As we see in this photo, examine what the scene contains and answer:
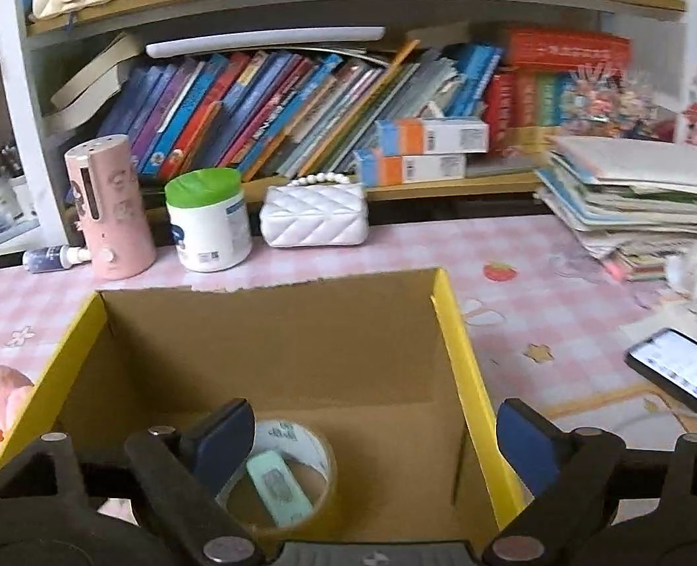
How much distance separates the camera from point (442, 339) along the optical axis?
30.2 centimetres

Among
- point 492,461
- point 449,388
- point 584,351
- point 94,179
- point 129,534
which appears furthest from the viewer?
point 94,179

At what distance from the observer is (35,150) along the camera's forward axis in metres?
0.548

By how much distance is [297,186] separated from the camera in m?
0.617

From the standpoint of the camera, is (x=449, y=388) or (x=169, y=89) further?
(x=169, y=89)

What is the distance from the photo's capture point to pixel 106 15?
50.2cm

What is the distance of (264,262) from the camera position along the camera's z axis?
1.899 feet

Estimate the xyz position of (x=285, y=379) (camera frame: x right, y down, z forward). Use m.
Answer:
(-0.046, 0.070, 0.353)

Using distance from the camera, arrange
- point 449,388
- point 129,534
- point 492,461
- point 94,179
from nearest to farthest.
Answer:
1. point 129,534
2. point 492,461
3. point 449,388
4. point 94,179

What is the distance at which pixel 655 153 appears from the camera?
1.677 feet

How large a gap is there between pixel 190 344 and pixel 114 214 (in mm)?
281

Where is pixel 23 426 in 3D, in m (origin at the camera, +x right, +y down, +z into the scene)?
(-0.171, 0.074, 0.210)

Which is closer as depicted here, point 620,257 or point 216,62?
point 620,257

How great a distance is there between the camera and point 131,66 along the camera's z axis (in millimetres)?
597

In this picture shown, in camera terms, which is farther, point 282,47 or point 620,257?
point 282,47

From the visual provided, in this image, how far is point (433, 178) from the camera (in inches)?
25.90

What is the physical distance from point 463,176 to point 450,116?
0.089 m

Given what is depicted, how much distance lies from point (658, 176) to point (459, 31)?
1.279 feet

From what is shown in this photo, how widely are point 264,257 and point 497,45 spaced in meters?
0.462

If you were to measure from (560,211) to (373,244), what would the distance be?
24.0cm

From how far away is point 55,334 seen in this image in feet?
1.563

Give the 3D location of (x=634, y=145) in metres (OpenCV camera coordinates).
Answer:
(0.377, -0.185, 0.558)

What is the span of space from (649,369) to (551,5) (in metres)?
0.681
